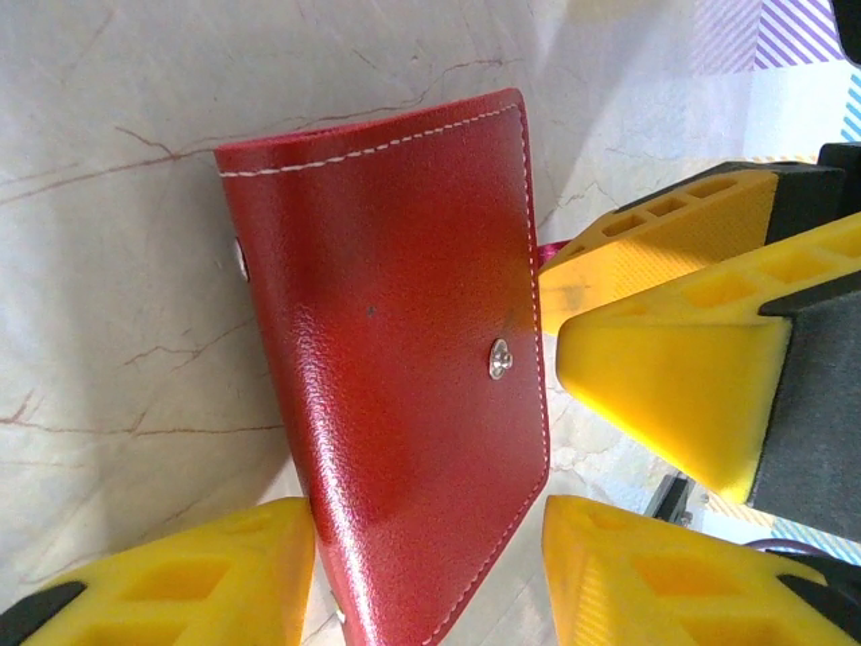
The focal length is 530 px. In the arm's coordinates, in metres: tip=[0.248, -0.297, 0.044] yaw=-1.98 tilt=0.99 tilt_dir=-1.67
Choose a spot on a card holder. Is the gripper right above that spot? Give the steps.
Card holder: at (404, 364)
Spot straight below the gripper: (401, 515)
Offset right in the picture ~ 0.002 m
Offset up in the picture ~ 0.029 m
Picture right, in the arm's axes = (cos(yaw), sin(yaw)) = (cos(-1.98), sin(-1.98)) = (-0.398, -0.917)
Picture up, in the arm's axes = (-sin(yaw), cos(yaw)) = (0.917, -0.398)
Move = offset right * picture right + offset up * picture up = 0.002 * (-0.398, -0.917) + 0.029 * (0.917, -0.398) = (0.026, -0.013) m
Goal = tip + move = (0.248, -0.297) + (0.026, -0.013) = (0.274, -0.310) m
Length of the move = sqrt(0.026**2 + (-0.013)**2) = 0.029 m
Lined up (within 0.02 m)? 0.029 >= 0.02, so no
